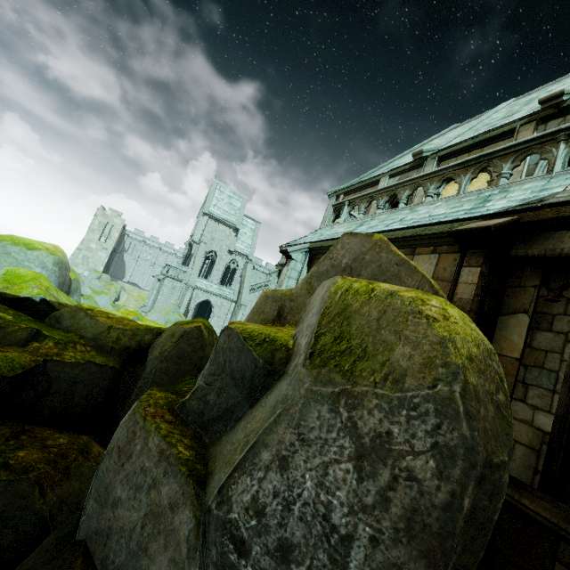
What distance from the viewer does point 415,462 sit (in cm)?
194

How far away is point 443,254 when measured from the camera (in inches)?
246

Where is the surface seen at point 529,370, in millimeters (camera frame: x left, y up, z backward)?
(-3726, -1296, -4344)

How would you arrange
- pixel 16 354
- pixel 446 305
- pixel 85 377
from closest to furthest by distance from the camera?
pixel 446 305
pixel 16 354
pixel 85 377

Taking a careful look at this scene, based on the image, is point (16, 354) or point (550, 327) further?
point (16, 354)

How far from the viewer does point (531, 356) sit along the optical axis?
438 cm

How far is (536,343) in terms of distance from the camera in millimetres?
4379

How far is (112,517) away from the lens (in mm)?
2920

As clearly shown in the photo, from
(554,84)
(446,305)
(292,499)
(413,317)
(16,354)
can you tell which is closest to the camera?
(292,499)

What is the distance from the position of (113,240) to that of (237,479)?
61.8 metres

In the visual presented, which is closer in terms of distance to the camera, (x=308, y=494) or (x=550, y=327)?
(x=308, y=494)

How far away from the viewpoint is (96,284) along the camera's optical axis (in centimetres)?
5047

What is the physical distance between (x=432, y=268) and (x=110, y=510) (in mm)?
6703

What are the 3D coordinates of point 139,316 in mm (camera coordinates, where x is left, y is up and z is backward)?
(4127, -896, -8078)

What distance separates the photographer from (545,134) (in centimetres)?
615

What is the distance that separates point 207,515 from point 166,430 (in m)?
1.02

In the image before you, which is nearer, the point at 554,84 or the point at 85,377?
the point at 85,377

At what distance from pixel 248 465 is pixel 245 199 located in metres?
43.2

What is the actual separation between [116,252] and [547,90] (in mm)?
68853

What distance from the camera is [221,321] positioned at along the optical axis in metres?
39.8

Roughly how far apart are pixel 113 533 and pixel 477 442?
3.44m

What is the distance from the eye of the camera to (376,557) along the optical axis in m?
1.90

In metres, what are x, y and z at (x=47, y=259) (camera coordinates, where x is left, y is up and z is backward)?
(8.54, 0.91, -10.26)
